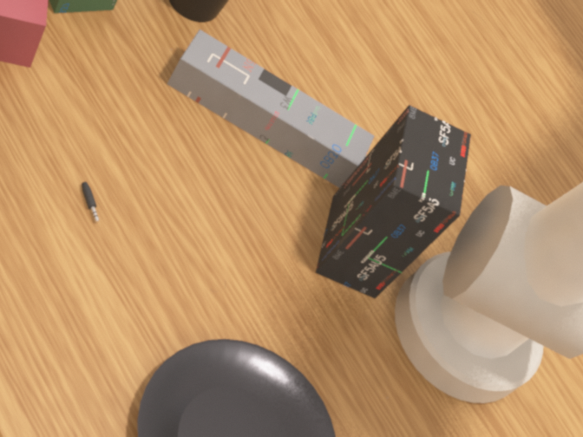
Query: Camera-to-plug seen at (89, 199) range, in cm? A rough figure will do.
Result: 94 cm
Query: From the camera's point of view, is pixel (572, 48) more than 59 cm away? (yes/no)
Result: yes
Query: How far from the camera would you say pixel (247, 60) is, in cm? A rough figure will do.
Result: 106 cm
